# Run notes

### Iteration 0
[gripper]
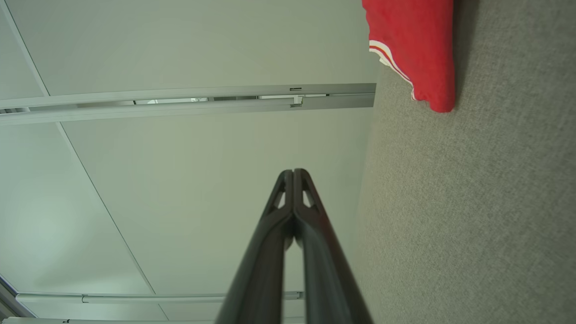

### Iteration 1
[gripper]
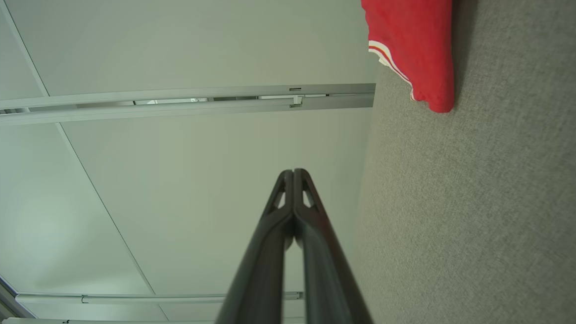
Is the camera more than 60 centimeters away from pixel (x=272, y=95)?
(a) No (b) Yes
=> a
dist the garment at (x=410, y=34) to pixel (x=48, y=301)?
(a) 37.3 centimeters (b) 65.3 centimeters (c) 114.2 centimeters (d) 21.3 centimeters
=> c
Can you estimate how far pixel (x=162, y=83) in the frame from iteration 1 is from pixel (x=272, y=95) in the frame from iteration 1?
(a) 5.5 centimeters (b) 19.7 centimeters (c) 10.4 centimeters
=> b
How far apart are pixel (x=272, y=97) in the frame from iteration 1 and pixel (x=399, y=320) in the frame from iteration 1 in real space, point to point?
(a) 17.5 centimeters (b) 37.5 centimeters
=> b
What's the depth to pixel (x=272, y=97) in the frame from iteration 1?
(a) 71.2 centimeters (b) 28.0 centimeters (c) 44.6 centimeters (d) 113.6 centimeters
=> c
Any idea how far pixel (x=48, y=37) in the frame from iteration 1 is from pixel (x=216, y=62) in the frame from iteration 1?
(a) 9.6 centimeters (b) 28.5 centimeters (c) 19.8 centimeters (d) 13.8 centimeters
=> b
